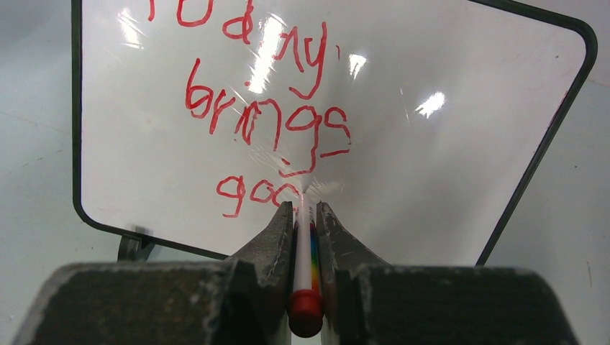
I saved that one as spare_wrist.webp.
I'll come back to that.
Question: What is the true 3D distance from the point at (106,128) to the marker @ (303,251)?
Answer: The marker @ (303,251) lies at a distance from the point at (106,128) of about 17.5 centimetres.

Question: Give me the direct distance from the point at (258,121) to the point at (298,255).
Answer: The point at (258,121) and the point at (298,255) sit about 11.7 centimetres from each other.

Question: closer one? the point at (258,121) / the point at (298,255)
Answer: Of the point at (258,121) and the point at (298,255), the lower depth value goes to the point at (298,255).

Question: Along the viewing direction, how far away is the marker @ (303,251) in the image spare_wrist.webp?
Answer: The range from the camera to the marker @ (303,251) in the image spare_wrist.webp is 10.0 centimetres.

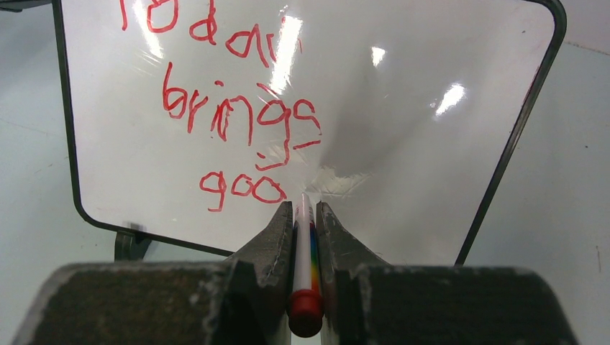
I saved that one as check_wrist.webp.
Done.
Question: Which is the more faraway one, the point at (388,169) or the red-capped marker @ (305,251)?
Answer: Looking at the point at (388,169) and the red-capped marker @ (305,251), the one further back is the point at (388,169).

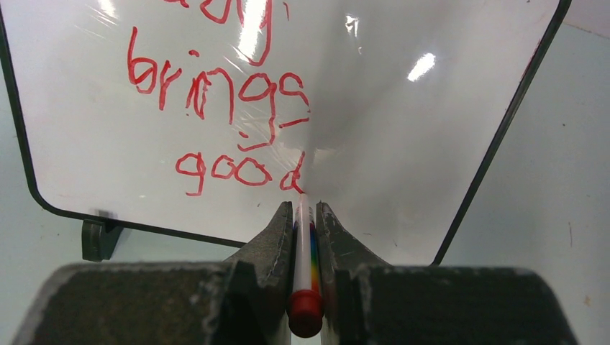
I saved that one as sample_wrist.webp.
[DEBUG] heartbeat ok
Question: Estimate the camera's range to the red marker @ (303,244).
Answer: The red marker @ (303,244) has a depth from the camera of 10.4 centimetres.

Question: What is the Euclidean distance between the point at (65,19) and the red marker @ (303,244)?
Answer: Between the point at (65,19) and the red marker @ (303,244), the distance is 18.0 centimetres.

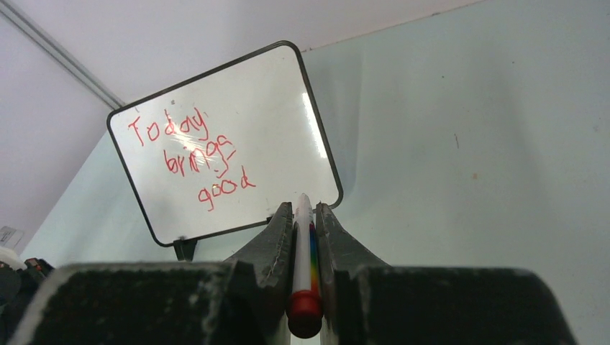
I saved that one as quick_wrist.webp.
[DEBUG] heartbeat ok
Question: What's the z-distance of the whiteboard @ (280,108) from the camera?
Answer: The depth of the whiteboard @ (280,108) is 37.3 centimetres.

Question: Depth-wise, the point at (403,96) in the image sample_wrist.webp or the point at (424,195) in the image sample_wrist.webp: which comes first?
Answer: Looking at the point at (403,96) in the image sample_wrist.webp and the point at (424,195) in the image sample_wrist.webp, the camera sits closer to the point at (403,96) in the image sample_wrist.webp.

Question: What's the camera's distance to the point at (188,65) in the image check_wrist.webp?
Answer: By my estimate, the point at (188,65) in the image check_wrist.webp is 19.5 centimetres from the camera.

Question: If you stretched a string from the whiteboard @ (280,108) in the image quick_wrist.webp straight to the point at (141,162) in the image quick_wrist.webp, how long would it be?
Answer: Measured in 3D, the distance from the whiteboard @ (280,108) in the image quick_wrist.webp to the point at (141,162) in the image quick_wrist.webp is 22.2 centimetres.

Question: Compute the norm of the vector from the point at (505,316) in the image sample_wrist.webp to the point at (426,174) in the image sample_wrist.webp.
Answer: From the point at (505,316) in the image sample_wrist.webp to the point at (426,174) in the image sample_wrist.webp it is 17.8 centimetres.

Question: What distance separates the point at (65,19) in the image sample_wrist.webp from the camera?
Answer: The point at (65,19) in the image sample_wrist.webp lies at roughly 16.6 centimetres from the camera.

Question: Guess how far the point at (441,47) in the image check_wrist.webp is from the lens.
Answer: The point at (441,47) in the image check_wrist.webp has a depth from the camera of 17.6 centimetres.

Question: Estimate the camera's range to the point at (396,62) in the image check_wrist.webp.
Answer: The picture puts the point at (396,62) in the image check_wrist.webp at a depth of 18.1 centimetres.

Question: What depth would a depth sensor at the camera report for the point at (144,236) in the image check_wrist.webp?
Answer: The distance from the camera to the point at (144,236) in the image check_wrist.webp is 24.3 centimetres.

